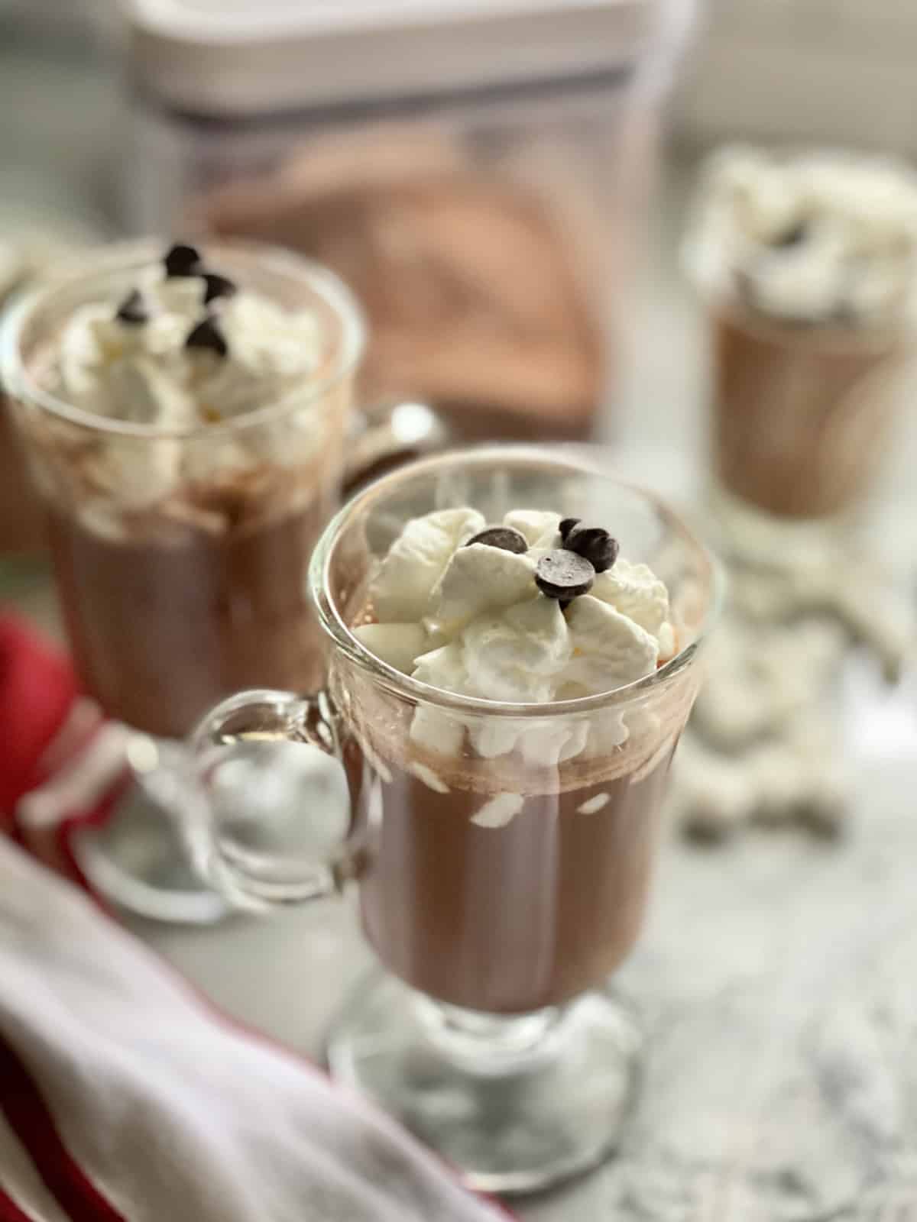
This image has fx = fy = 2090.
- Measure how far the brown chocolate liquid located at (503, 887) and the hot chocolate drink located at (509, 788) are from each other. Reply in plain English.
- The distance from the brown chocolate liquid located at (503, 887) to the hot chocolate drink located at (509, 788) is 28 mm.
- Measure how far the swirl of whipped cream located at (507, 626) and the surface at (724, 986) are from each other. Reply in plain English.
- The distance from the swirl of whipped cream located at (507, 626) to the surface at (724, 986) is 153 mm.
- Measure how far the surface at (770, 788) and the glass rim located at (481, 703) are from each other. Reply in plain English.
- The distance from the surface at (770, 788) to the glass rim located at (481, 703) is 186 mm.
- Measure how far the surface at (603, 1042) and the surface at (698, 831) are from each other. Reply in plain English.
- The distance from the surface at (603, 1042) to the surface at (698, 831) is 70 mm.
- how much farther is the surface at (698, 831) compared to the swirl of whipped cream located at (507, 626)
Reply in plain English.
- Relative to the camera, the surface at (698, 831) is deeper than the swirl of whipped cream located at (507, 626) by 153 mm.
